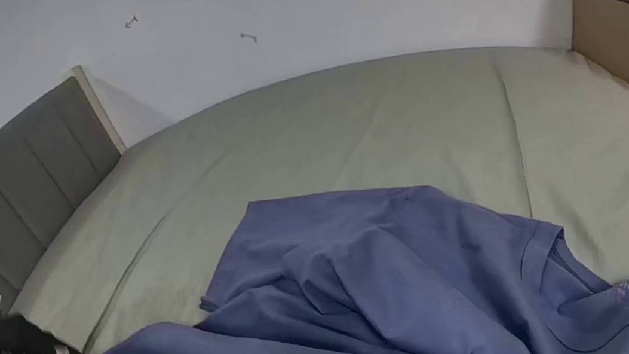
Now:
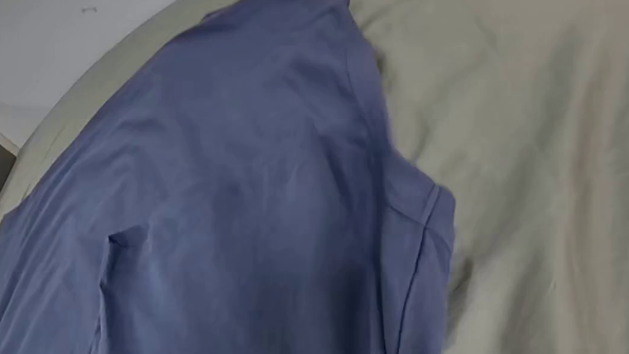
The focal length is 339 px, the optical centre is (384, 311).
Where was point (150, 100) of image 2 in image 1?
[437, 222]
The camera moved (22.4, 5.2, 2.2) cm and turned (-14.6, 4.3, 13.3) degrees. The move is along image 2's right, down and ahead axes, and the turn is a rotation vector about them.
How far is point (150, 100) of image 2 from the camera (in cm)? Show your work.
Same point in image 1: (437, 222)
Lens distortion: too large to triangulate
Depth by eye ≈ 23.5 cm
